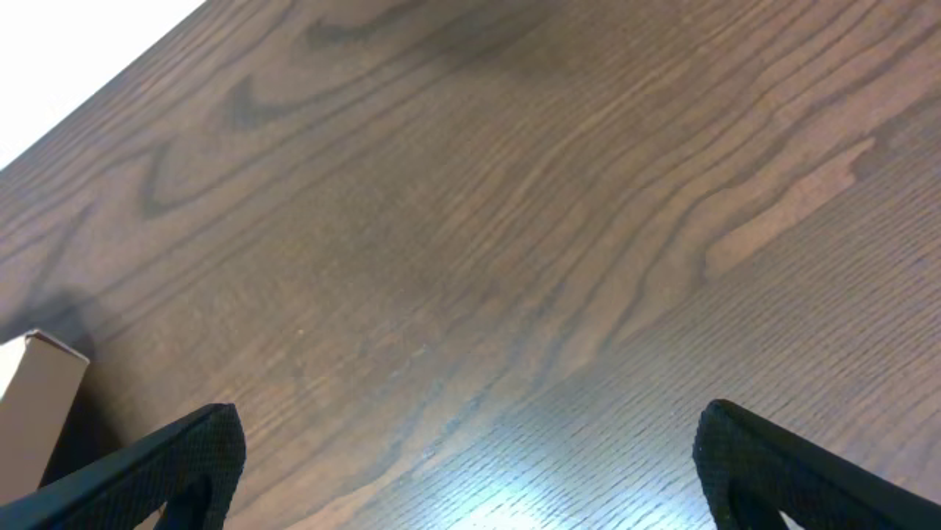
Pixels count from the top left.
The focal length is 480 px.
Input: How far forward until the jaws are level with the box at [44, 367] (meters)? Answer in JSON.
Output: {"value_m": 0.175}
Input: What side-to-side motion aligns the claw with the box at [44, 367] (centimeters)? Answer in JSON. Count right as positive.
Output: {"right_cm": -27.3}
